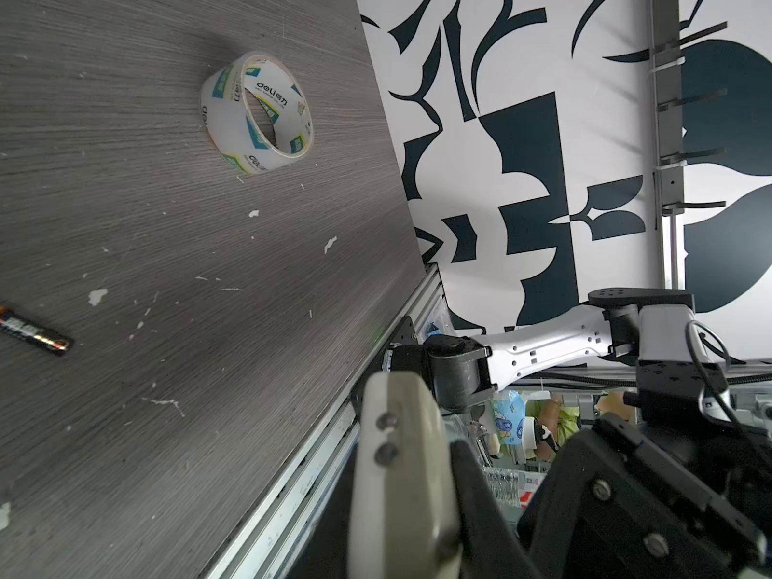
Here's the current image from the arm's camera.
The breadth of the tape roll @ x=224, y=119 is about 4 inches.
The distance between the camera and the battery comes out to 7 inches.
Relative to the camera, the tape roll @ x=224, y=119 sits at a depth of 10 inches.
